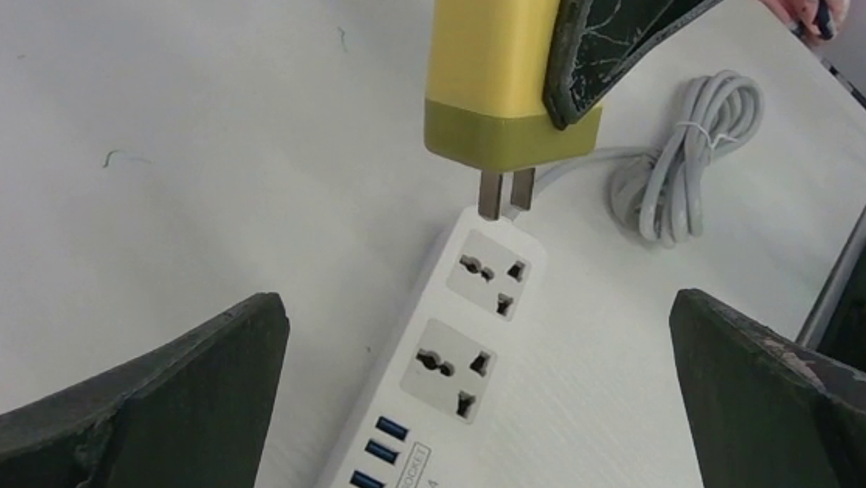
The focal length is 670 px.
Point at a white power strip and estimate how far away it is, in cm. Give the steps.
Pixel: (396, 476)
Edges: (374, 370), (490, 423)
Span in pixels = sqrt((490 - 374)^2 + (423 - 370)^2) = 128 px
Actual span ≈ 5.1 cm
Distance from the camera = focal length * actual span / span in pixels = 670 * 5.1 / 128 = 26.7 cm
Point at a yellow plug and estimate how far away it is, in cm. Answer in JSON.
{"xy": [492, 132], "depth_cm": 14.2}
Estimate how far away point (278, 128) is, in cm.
32.3
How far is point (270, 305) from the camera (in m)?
0.138
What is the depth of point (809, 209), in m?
0.477
